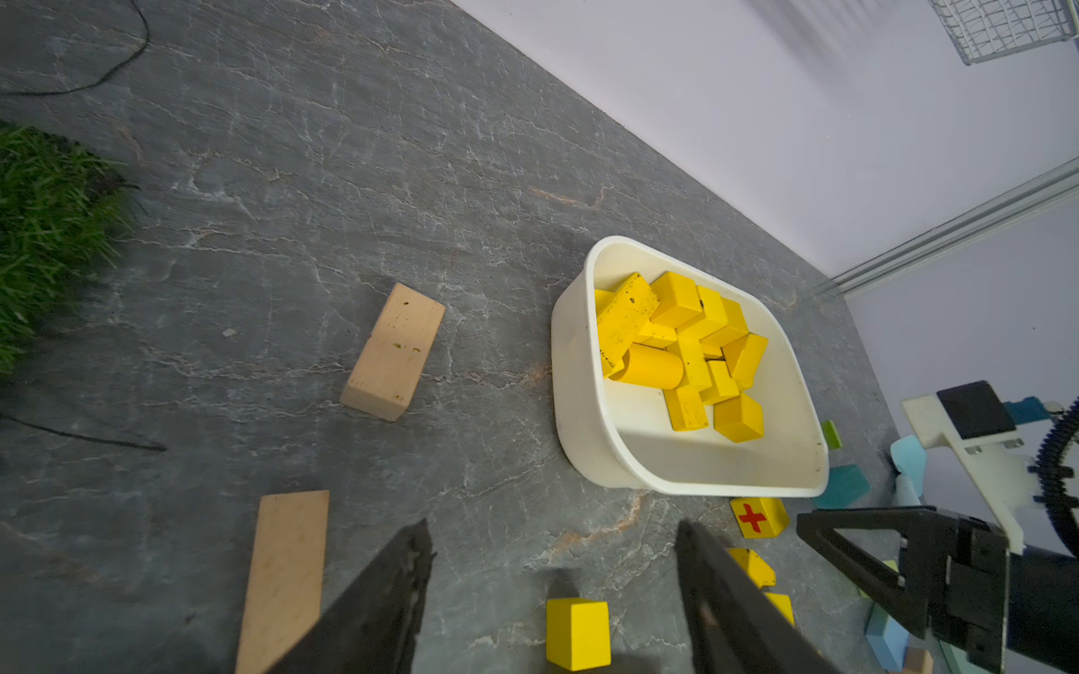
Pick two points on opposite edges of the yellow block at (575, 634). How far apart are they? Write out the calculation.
Physical span ≈ 3.3 cm
Opposite edges: (546, 634), (609, 634)
Span in pixels = 609 - 546 = 63 px
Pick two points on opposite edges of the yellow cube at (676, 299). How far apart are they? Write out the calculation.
Physical span ≈ 4.1 cm
Opposite edges: (676, 274), (676, 327)
Span in pixels = 327 - 274 = 53 px
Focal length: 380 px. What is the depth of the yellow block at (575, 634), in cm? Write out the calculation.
Depth = focal length * physical span / span in pixels = 380 * 3.3 / 63 = 19.9 cm
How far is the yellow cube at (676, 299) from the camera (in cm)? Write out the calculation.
Depth = focal length * physical span / span in pixels = 380 * 4.1 / 53 = 29.4 cm
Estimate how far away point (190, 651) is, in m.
0.137
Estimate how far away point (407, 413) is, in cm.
21.1
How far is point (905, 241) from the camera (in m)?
0.716
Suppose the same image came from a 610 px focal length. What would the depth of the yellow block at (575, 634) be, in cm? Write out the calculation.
Depth = focal length * physical span / span in pixels = 610 * 3.3 / 63 = 32.0 cm
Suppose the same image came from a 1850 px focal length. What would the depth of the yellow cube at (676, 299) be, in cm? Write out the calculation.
Depth = focal length * physical span / span in pixels = 1850 * 4.1 / 53 = 143.1 cm
